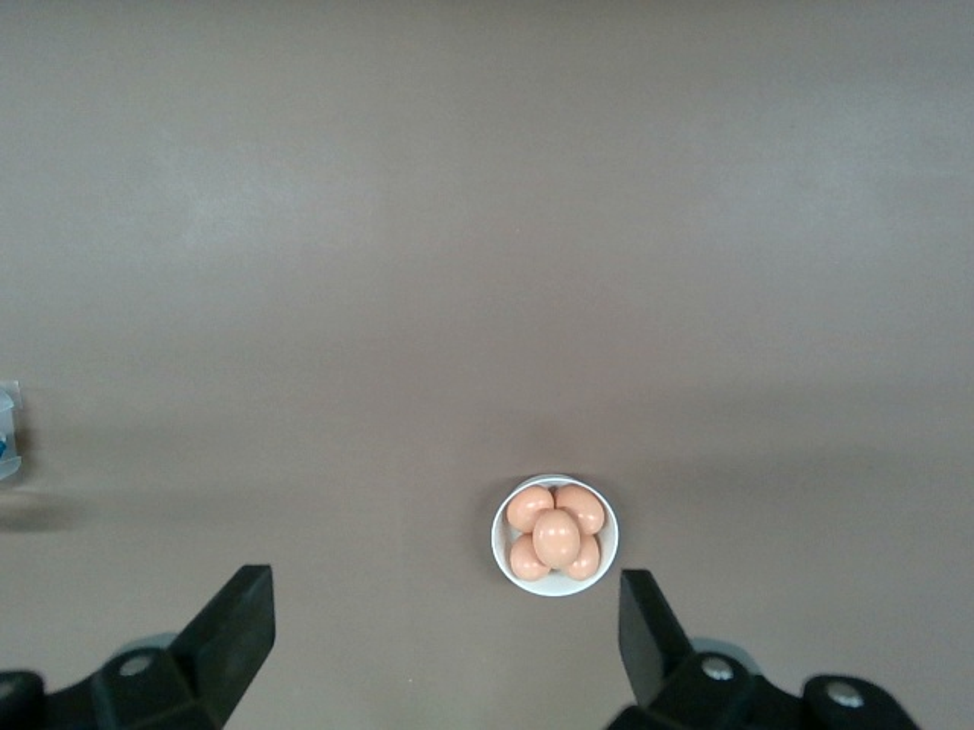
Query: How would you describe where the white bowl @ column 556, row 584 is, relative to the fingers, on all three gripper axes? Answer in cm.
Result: Approximately 7.7 centimeters to the right, 19.3 centimeters down and 37.7 centimeters forward.
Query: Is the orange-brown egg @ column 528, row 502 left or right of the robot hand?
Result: Easy: right.
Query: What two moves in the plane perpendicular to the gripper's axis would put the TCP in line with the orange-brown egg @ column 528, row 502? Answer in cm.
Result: The in-plane displacement from the gripper axis to the orange-brown egg @ column 528, row 502 amounts to 5.0 centimeters to the right and 10.9 centimeters down.
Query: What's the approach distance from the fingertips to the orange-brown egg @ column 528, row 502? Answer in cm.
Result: 36.9 centimeters.
